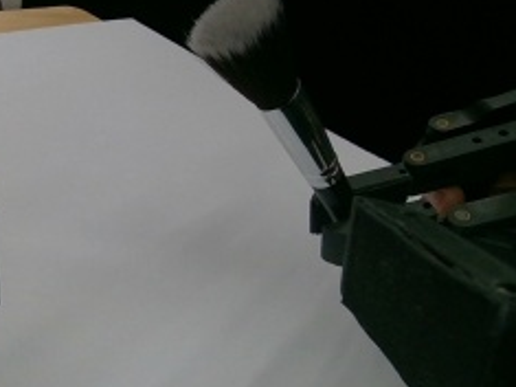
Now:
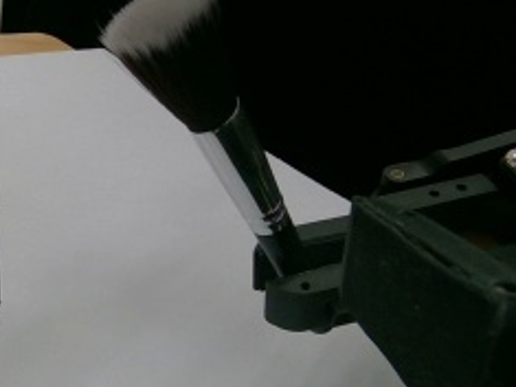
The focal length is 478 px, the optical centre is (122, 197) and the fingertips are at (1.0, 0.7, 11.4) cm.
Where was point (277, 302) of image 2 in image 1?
[333, 242]
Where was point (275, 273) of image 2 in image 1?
[330, 219]
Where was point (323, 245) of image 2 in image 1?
[373, 191]
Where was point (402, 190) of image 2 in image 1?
[446, 138]
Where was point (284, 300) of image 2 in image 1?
[339, 240]
